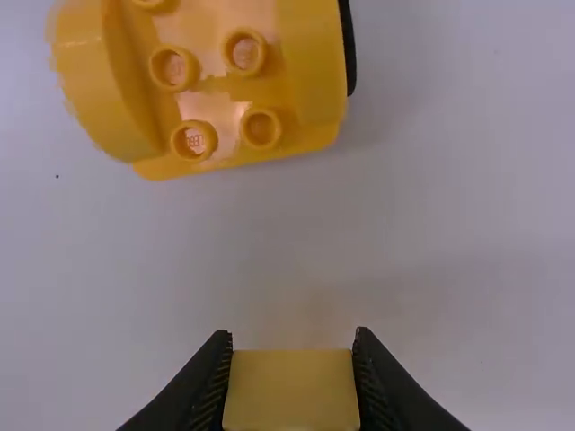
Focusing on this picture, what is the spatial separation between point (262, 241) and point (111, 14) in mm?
68

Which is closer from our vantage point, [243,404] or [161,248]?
[243,404]

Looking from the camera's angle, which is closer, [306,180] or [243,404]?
[243,404]

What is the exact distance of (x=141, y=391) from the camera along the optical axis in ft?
0.436

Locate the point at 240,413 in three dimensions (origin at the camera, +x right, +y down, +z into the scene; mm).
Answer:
(-11, 44, 79)

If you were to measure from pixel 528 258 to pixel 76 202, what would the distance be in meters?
0.142

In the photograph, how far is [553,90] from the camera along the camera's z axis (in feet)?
0.307

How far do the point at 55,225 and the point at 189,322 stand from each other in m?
0.053

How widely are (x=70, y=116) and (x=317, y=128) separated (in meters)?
0.072

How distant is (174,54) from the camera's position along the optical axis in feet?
0.239

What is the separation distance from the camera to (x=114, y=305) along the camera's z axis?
0.394ft

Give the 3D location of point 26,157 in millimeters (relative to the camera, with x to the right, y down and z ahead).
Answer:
(-78, -18, 103)

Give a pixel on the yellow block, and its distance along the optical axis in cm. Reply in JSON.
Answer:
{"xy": [292, 391], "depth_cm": 8.2}

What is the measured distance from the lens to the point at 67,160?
10.3cm

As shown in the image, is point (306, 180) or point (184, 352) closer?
point (306, 180)

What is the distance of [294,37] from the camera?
6.1cm

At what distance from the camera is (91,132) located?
7.2 cm

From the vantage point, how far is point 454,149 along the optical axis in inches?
3.91
